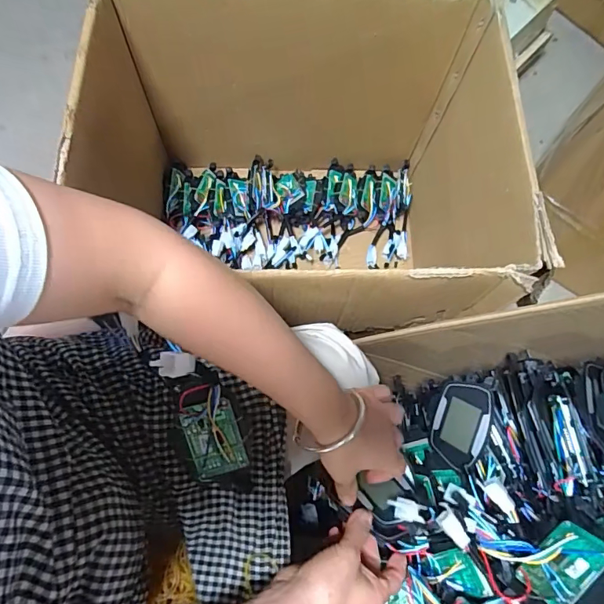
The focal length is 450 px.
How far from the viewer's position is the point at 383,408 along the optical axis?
47.6 cm

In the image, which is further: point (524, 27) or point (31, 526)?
point (524, 27)

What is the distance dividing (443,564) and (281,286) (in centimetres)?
36.3

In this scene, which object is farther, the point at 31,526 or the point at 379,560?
the point at 379,560

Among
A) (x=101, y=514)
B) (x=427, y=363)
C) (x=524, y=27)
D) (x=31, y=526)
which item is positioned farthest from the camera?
(x=524, y=27)

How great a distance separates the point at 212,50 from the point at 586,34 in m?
0.938

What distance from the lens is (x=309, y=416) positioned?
1.284 feet

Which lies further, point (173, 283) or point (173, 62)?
point (173, 62)

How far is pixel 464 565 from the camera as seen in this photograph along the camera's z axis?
1.643 feet

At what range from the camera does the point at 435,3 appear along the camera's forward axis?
0.621m

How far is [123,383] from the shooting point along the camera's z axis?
0.449 m

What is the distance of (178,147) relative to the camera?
915mm

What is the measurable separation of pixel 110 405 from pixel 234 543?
0.190m

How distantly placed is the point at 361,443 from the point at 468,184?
661 millimetres

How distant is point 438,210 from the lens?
37.86 inches

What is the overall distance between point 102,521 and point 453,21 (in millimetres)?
735

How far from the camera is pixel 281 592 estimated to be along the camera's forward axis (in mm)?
380

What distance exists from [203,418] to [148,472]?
0.080m

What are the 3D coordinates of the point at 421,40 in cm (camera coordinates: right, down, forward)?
(17.7, -38.6, 67.5)

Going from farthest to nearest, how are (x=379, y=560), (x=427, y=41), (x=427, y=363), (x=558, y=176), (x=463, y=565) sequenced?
1. (x=558, y=176)
2. (x=427, y=41)
3. (x=427, y=363)
4. (x=463, y=565)
5. (x=379, y=560)

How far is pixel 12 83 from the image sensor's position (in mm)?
1184

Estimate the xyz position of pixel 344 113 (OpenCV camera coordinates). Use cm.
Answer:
(7.7, -34.1, 82.5)

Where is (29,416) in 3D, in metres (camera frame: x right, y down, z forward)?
(-0.207, 0.087, 0.343)
